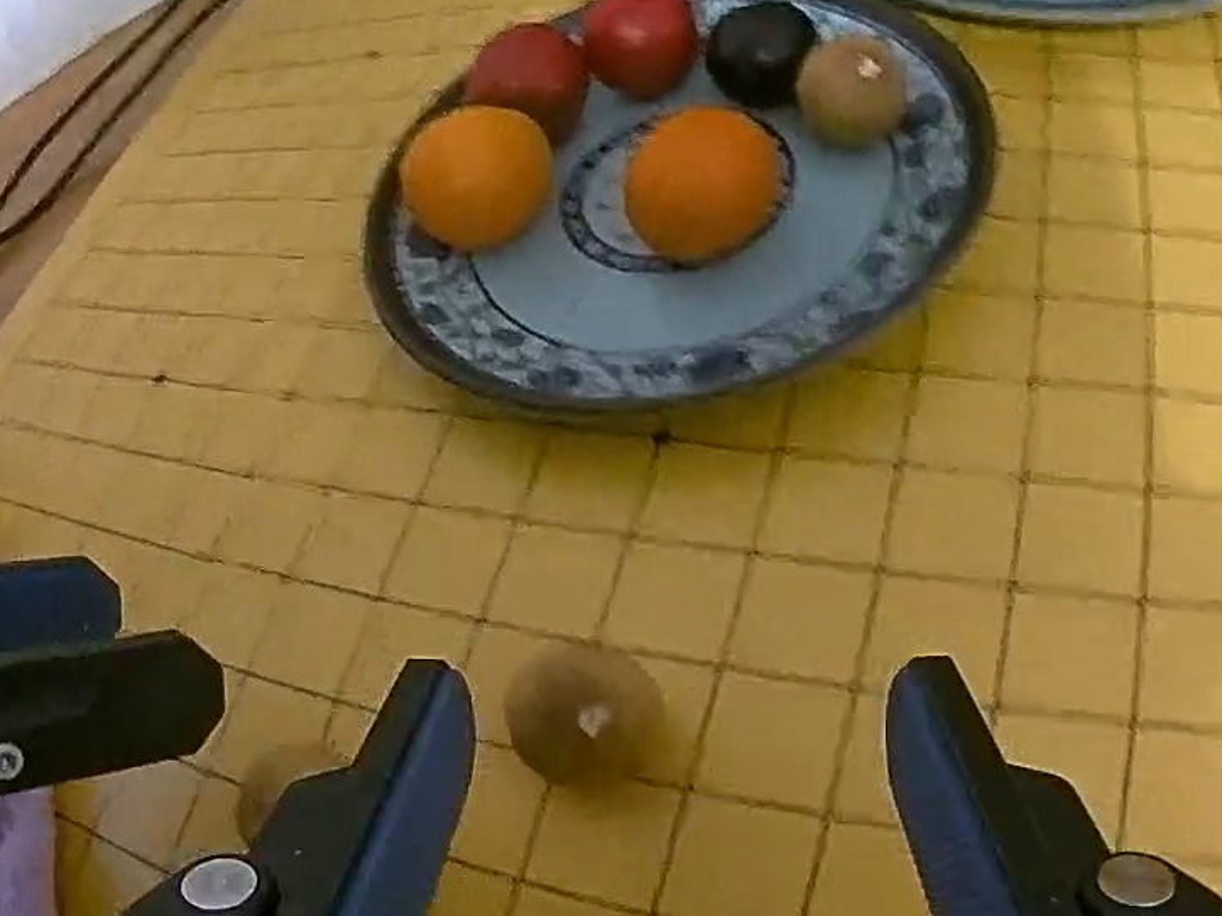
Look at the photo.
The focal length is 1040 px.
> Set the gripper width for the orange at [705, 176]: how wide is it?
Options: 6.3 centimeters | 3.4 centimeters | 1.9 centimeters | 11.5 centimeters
3.4 centimeters
